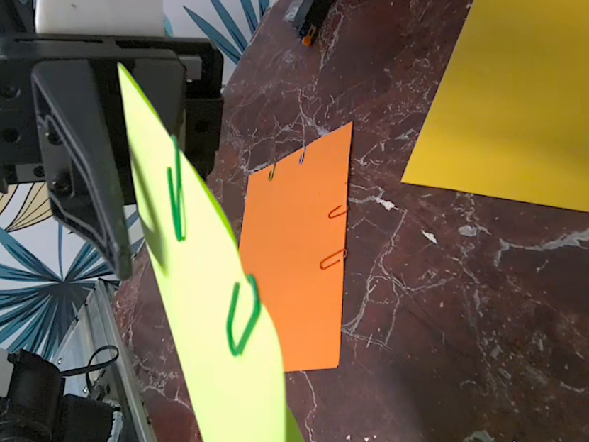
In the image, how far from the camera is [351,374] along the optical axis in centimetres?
34.0

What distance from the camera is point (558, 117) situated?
29.8 centimetres

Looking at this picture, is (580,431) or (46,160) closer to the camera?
(46,160)

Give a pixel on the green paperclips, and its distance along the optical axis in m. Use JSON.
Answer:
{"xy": [242, 316], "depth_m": 0.100}

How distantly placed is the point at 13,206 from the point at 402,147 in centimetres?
60.1

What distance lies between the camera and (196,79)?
218 millimetres

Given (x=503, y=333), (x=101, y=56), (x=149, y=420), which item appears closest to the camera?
(x=101, y=56)

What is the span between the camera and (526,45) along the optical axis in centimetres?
33.5

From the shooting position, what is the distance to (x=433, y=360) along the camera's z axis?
299 mm

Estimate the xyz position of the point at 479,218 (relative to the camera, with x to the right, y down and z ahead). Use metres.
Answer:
(0.118, -0.001, 0.313)

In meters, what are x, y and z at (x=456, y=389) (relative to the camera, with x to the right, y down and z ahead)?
(0.093, 0.091, 0.281)

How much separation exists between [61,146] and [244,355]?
13.0 centimetres

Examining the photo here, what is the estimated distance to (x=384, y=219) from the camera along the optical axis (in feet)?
1.23

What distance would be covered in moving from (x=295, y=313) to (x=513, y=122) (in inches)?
8.36

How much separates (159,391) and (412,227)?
33.5 cm

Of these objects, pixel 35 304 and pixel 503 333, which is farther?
pixel 35 304

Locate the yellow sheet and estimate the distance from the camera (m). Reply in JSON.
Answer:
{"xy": [563, 39], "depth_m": 0.316}

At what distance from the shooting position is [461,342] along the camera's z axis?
290 millimetres

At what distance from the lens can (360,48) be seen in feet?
1.60
